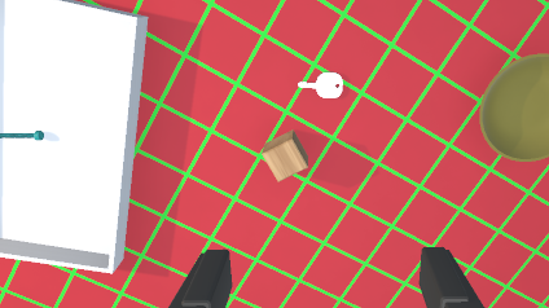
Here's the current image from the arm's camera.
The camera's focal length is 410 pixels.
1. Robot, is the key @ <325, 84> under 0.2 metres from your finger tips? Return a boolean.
False
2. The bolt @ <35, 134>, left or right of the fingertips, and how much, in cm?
For the bolt @ <35, 134>: 28.4 centimetres left.
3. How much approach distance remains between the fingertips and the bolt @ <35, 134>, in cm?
About 26.8 centimetres, forward only.
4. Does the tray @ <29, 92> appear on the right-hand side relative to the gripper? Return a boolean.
False
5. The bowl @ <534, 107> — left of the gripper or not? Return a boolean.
False
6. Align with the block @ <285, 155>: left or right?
From what I can see, left.
